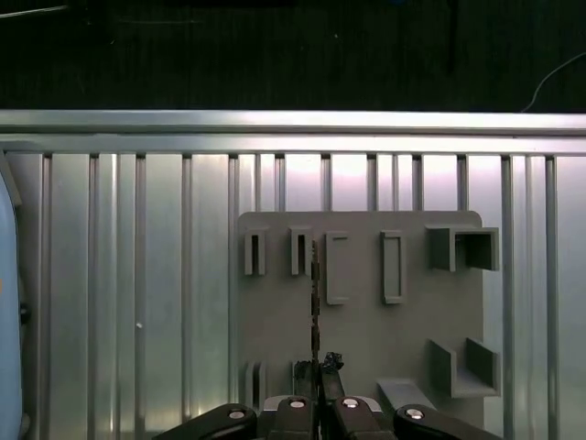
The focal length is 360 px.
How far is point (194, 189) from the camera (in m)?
0.308
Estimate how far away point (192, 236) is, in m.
0.307
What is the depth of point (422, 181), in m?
0.313
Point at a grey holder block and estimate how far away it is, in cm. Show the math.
Position in the image: (474, 378)
Edge pixels: (429, 368), (499, 368)
Size in pixels = 499 - 429 = 70 px
Physical size ~ 5.2 cm
Depth = focal length * physical size / size in pixels = 360 * 5.2 / 70 = 26.7 cm
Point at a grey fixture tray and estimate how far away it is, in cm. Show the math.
Position in the image: (401, 274)
Edge pixels: (238, 318), (482, 318)
Size in pixels = 482 - 238 = 244 px
Physical size ~ 20.6 cm
Depth = focal length * physical size / size in pixels = 360 * 20.6 / 244 = 30.4 cm
